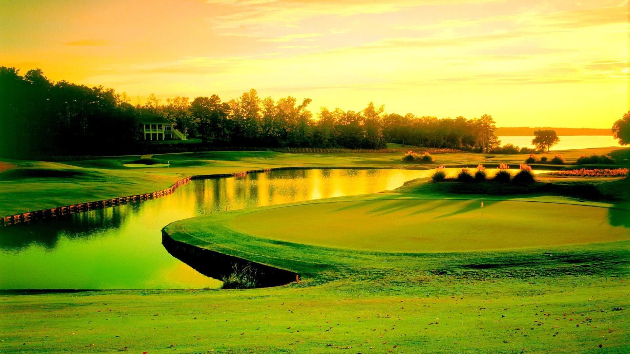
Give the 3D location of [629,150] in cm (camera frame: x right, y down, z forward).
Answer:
(4794, -397, 6962)

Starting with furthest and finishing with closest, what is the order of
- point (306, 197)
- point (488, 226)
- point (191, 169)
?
point (191, 169) → point (306, 197) → point (488, 226)

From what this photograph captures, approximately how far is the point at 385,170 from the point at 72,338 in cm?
5986

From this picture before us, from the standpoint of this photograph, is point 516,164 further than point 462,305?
Yes

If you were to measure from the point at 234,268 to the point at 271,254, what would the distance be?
1431 mm

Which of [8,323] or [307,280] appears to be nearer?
[8,323]

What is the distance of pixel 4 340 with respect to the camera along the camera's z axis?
7.87 meters

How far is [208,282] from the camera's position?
639 inches

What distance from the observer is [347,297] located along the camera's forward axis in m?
11.7

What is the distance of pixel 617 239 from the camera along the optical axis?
16.9 meters

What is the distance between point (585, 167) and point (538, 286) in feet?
155

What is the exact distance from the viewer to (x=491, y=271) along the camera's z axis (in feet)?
45.9

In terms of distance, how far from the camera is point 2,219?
85.2 feet

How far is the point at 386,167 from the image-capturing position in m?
70.3

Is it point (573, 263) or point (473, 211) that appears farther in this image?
point (473, 211)

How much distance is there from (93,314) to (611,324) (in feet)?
32.9

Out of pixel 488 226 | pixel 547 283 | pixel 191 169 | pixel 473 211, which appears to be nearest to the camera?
pixel 547 283

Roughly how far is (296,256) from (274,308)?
19.5 feet

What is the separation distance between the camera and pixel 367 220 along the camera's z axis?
22.9 meters

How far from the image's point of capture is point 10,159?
189ft

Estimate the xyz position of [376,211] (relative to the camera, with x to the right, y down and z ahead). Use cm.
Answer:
(345, 195, 2548)

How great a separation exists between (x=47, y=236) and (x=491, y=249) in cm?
2109

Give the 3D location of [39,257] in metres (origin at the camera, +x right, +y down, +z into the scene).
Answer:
(-11.59, 3.40, 19.22)
